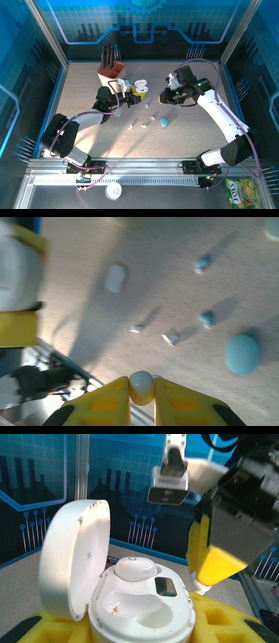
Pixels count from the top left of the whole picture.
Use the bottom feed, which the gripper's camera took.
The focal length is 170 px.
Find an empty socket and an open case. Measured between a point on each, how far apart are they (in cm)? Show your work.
Empty socket: pixel (131, 606), depth ≈ 6.1 cm
Open case: pixel (144, 617), depth ≈ 5.7 cm
Difference across the image ≈ 0.5 cm
Depth difference = 6.1 − 5.7 = 0.4 cm
Total distance = √(difference across the image² + depth difference²) = √(0.5² + 0.4²) = 0.6 cm
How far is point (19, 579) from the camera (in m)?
0.451
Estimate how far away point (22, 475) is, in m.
0.510
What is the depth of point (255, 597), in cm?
53.1
